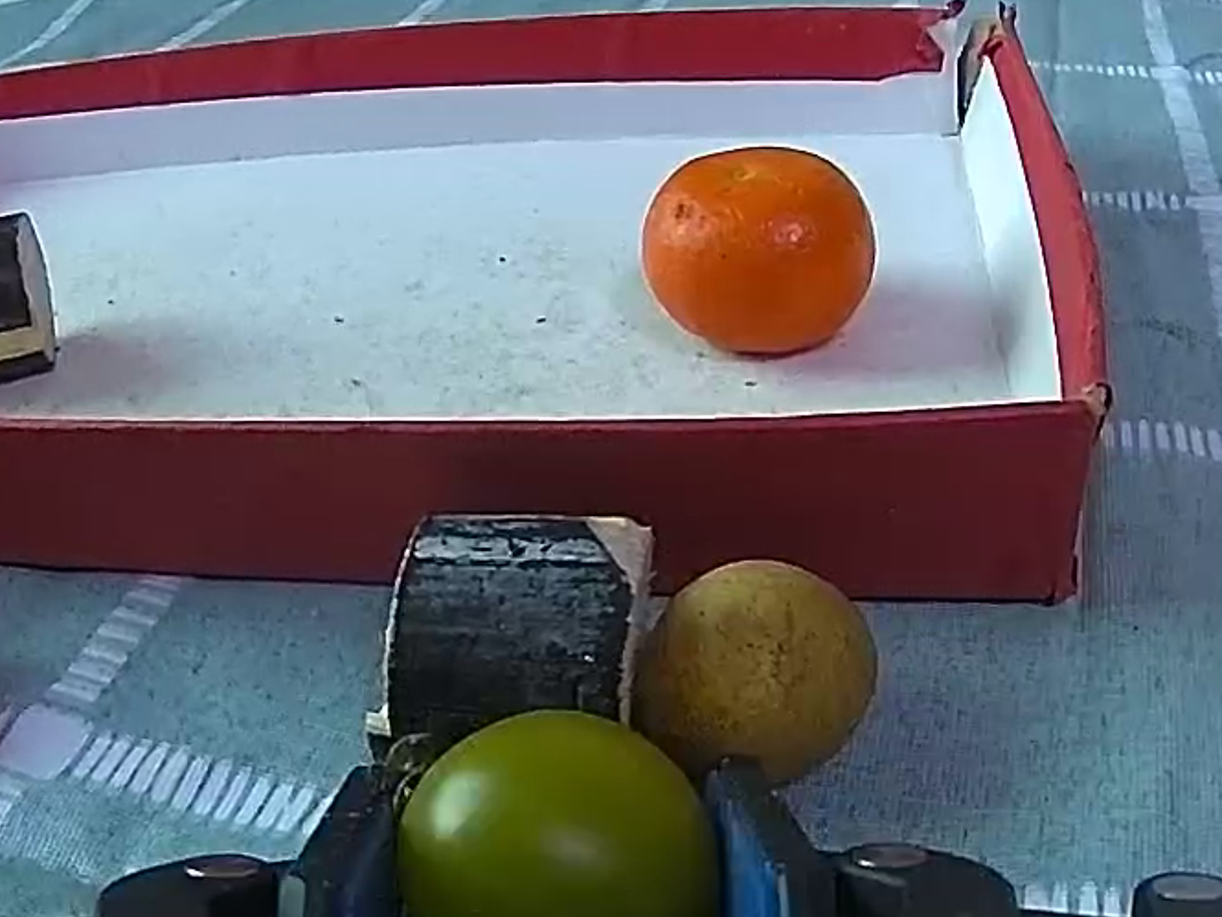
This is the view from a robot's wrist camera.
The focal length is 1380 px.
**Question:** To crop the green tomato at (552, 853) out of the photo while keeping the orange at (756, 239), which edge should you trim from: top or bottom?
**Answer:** bottom

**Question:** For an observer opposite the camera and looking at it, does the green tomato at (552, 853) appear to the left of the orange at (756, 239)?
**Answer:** no

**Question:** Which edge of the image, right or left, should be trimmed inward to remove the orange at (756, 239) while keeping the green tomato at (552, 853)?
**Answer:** right

